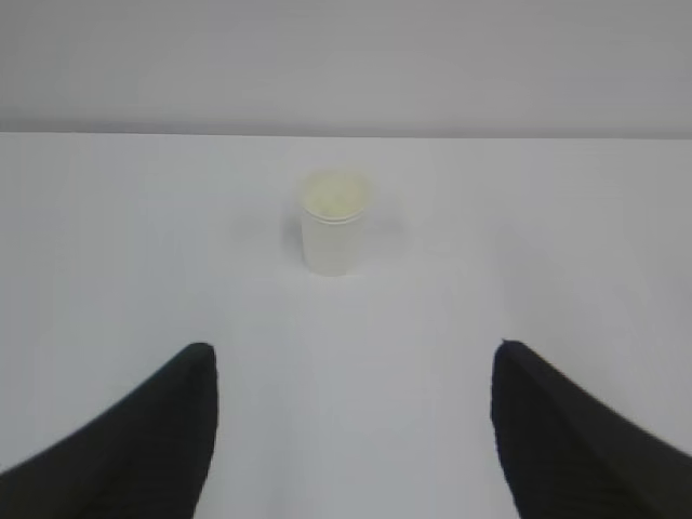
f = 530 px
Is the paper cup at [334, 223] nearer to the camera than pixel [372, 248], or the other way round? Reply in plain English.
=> That would be the paper cup at [334, 223].
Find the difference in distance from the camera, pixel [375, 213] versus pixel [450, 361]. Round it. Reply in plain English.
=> Roughly 13 centimetres farther from the camera.
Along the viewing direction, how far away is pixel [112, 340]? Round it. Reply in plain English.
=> Close to 44 centimetres.
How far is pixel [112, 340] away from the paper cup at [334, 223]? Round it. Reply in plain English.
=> About 21 centimetres, straight-line.
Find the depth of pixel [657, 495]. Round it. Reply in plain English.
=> Its depth is about 7 centimetres.
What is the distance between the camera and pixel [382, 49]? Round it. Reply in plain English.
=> Roughly 62 centimetres from the viewpoint.
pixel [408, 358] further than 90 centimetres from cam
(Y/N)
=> N
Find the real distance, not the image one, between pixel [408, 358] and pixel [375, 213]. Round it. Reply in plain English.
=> Roughly 18 centimetres in a straight line.
